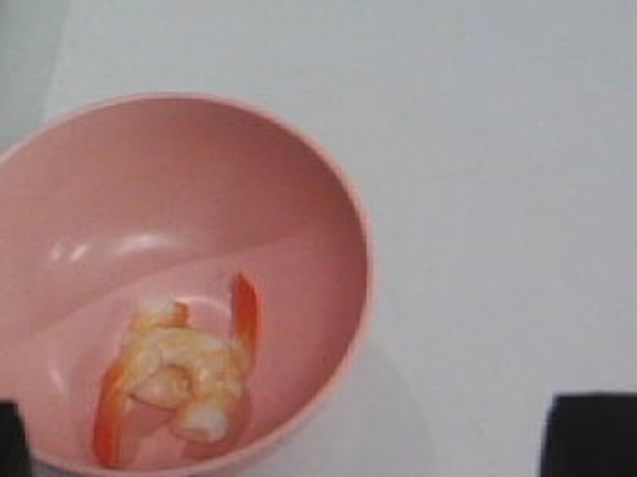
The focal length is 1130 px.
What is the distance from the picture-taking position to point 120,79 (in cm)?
45.6

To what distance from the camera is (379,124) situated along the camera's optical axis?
1.462ft

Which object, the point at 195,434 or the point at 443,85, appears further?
the point at 443,85

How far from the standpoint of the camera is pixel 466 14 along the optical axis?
477 mm

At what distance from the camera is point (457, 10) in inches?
18.83

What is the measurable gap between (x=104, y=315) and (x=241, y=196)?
0.204ft

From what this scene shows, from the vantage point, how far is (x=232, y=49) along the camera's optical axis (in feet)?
1.529

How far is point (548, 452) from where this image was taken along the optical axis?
110 mm

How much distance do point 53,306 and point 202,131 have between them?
0.077 meters

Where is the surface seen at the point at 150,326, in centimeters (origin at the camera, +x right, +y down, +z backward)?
(-5.6, 3.0, -37.7)

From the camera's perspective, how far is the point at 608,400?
0.350 feet

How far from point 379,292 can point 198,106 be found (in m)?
0.093

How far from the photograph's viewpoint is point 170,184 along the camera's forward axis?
39.1cm

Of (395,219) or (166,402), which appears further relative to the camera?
(395,219)

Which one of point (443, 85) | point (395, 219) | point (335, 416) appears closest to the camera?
point (335, 416)

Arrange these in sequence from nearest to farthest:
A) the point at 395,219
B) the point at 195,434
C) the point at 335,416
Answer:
the point at 195,434 → the point at 335,416 → the point at 395,219

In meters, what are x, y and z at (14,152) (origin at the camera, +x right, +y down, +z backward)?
(-0.099, -0.028, -0.361)

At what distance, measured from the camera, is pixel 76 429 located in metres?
0.359

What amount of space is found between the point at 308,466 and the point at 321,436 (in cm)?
1.1

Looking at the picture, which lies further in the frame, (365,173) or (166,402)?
(365,173)

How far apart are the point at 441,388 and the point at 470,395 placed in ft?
0.033

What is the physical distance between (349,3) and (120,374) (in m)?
0.201

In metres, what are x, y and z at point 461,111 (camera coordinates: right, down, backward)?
(0.057, -0.051, -0.450)
